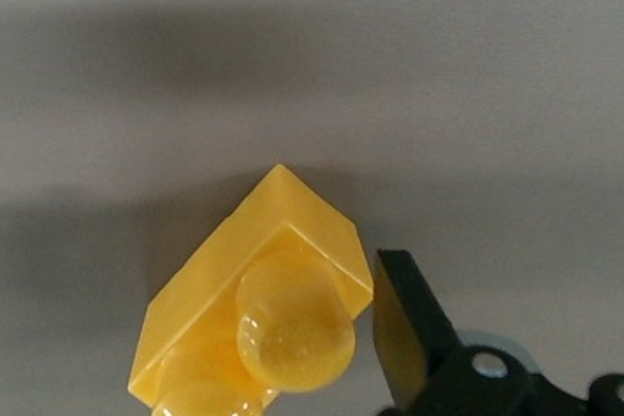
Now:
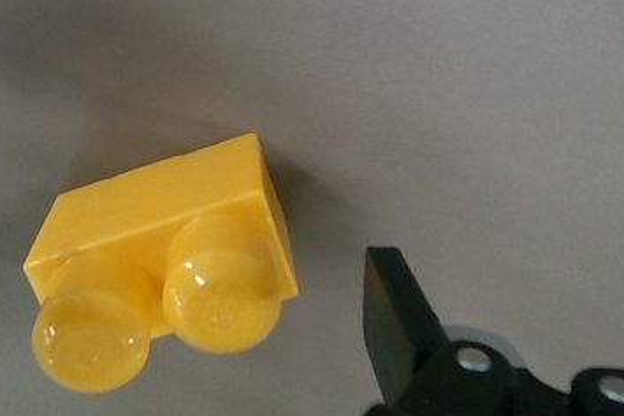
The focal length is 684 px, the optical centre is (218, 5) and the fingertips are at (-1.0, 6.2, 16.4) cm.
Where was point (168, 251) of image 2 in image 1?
[236, 315]
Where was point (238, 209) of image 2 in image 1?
[275, 246]
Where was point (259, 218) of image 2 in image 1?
[297, 245]
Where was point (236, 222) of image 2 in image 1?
[278, 258]
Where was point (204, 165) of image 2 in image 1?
[244, 217]
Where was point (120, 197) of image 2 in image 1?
[189, 284]
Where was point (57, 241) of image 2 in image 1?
[149, 352]
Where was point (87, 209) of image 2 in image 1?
[167, 309]
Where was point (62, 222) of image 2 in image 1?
[151, 331]
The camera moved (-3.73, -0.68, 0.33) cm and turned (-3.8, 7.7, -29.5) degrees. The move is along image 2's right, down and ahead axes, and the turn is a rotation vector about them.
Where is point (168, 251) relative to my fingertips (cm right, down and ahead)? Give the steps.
Match in image 1: (236, 315)
Lens distortion: small
Corrected for the turn = (236, 315) rotated by (3.8, -7.7, 29.5) degrees = (5, 215)
Parallax in x = 5 − 168 = -163 px
Pixels from centre = 5 − 218 = -213 px
Depth = (focal length × move right − pixels from centre × move ahead) ÷ parallax = (684 × (-3.73) − (-213) × 0.33) ÷ (-163) = (-2551.32 − (-70.29)) ÷ (-163) = -2481.03 ÷ (-163) = 15.2 cm
Right of the camera = (x − centre x) × depth ÷ focal length = (168 − 218) × 15.2 ÷ 684 = -1.1 cm
Down from the camera = (y − centre y) × depth ÷ focal length = (251 − 5) × 15.2 ÷ 684 = 5.5 cm
From the fingertips = (right, down, depth) − fingertips = (-1.1, 5.5, 15.2) − (-1.0, 6.2, 16.4) = (-0.1, -0.7, -1.2) cm
Would the fingertips close on that exact spot? yes
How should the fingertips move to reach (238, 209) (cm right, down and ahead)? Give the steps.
Match in image 1: (275, 246)
Lens distortion: small
Corrected for the turn = (275, 246) rotated by (3.8, -7.7, 29.5) degrees = (73, 174)
Parallax in x = 73 − 238 = -165 px
Pixels from centre = 73 − 218 = -145 px
Depth = (focal length × move right − pixels from centre × move ahead) ÷ parallax = (684 × (-3.73) − (-145) × 0.33) ÷ (-165) = (-2551.32 − (-47.85)) ÷ (-165) = -2503.47 ÷ (-165) = 15.2 cm
Right of the camera = (x − centre x) × depth ÷ focal length = (238 − 218) × 15.2 ÷ 684 = 0.4 cm
Down from the camera = (y − centre y) × depth ÷ focal length = (209 − 5) × 15.2 ÷ 684 = 4.5 cm
From the fingertips = (right, down, depth) − fingertips = (0.4, 4.5, 15.2) − (-1.0, 6.2, 16.4) = (1.4, -1.7, -1.2) cm
Would the fingertips close on that exact spot? maybe
